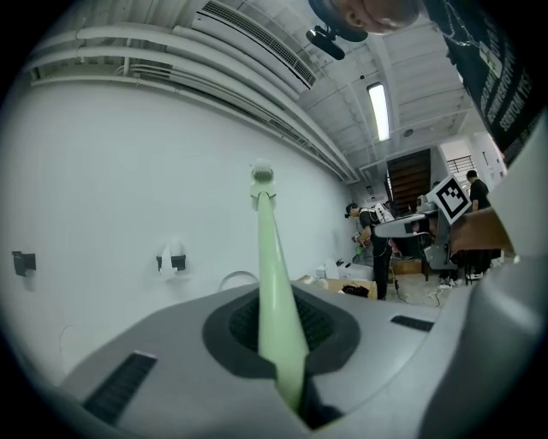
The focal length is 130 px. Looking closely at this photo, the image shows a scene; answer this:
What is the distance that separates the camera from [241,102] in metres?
1.090

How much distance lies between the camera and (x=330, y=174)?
297.0 cm

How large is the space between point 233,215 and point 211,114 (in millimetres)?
1038

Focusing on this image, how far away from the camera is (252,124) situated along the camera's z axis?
1.362 metres

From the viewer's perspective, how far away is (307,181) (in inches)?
79.21

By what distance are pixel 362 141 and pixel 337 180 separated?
49.43 inches

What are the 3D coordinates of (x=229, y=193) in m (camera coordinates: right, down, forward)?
(-0.376, -0.212, 1.031)

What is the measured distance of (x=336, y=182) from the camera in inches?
123.89

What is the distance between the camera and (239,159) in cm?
115.2

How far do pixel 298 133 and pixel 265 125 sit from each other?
52.3cm

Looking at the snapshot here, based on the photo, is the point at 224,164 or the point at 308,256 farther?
the point at 308,256

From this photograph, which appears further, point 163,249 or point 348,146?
point 348,146

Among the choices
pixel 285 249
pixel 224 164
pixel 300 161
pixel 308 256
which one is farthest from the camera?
pixel 300 161

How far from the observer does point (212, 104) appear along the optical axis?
91.5 centimetres

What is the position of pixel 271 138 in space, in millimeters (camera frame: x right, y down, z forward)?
(-57, -1072, 1565)

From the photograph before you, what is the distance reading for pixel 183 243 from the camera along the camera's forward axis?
726 mm

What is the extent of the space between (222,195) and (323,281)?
1.139 metres
